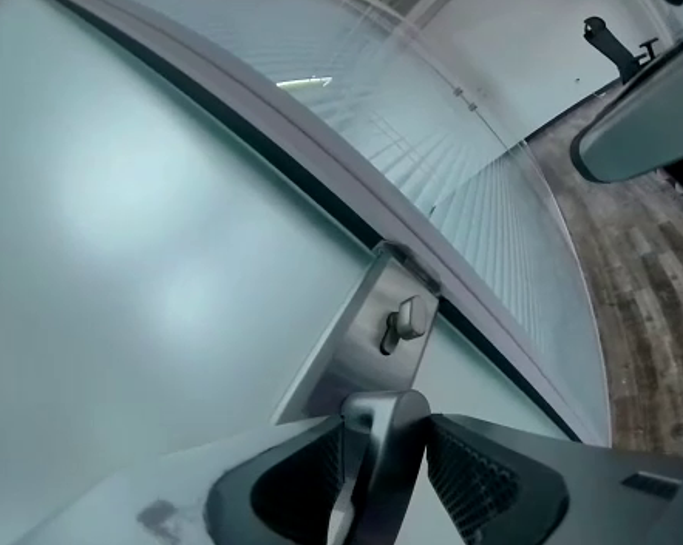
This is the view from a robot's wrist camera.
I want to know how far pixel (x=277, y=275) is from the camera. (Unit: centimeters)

Roughly 16.5 centimeters.

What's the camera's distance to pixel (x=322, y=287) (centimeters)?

The camera is 17.6 centimeters from pixel (x=322, y=287).

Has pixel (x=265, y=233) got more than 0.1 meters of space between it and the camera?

Yes.

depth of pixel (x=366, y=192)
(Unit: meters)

It's 0.202 meters away.

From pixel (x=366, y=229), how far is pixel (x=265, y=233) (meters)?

0.083 meters or so.

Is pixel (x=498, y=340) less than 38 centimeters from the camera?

Yes.

